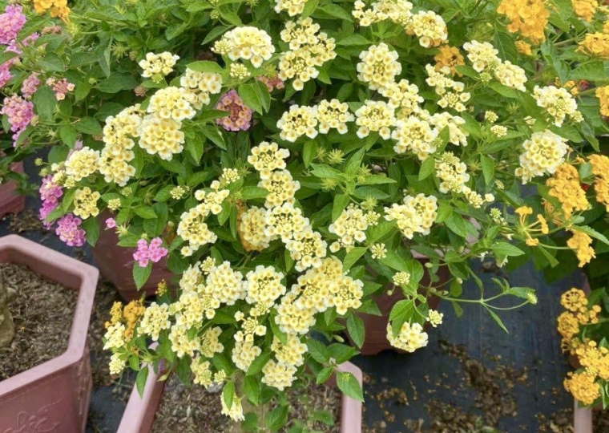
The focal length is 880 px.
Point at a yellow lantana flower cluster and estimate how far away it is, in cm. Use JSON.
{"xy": [304, 51], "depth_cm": 70.5}
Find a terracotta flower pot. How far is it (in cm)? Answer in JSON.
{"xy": [155, 394], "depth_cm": 92.5}
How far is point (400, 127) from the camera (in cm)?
70.1
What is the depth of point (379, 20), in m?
0.714
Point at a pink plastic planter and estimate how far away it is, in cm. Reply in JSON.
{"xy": [123, 265], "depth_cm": 109.7}
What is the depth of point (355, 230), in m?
0.681
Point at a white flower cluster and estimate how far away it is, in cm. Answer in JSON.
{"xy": [119, 145], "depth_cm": 70.2}
